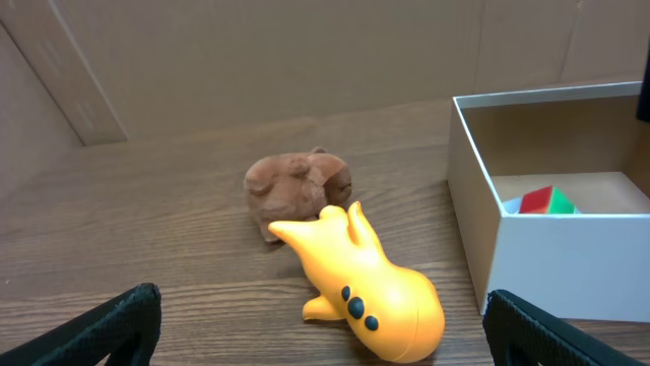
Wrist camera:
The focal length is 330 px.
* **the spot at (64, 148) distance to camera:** 64 cm
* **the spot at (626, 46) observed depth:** 53 cm
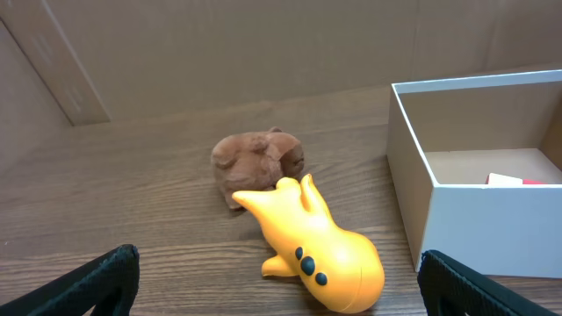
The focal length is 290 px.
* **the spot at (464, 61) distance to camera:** 56 cm
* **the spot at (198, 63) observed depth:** 57 cm
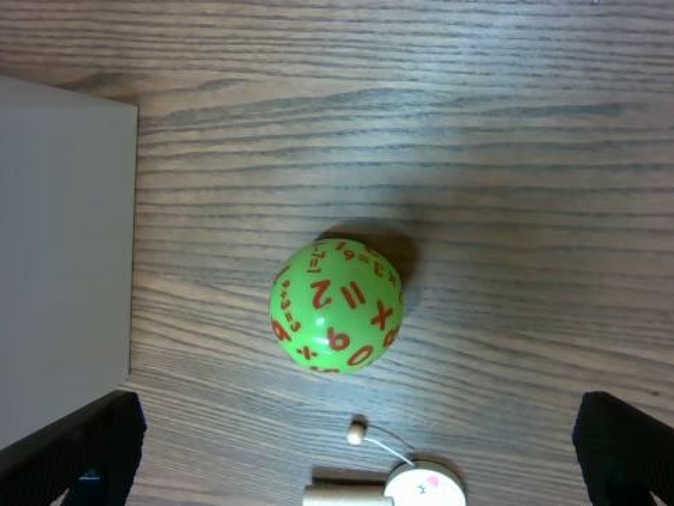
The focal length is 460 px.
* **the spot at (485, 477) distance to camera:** 27 cm
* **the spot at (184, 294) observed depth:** 29 cm
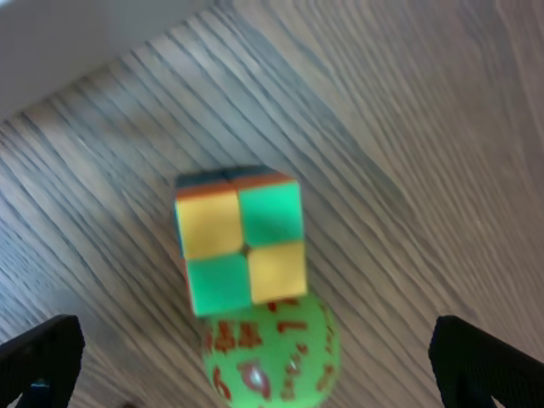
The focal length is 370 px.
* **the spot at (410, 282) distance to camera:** 24 cm
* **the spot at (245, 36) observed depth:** 18 cm
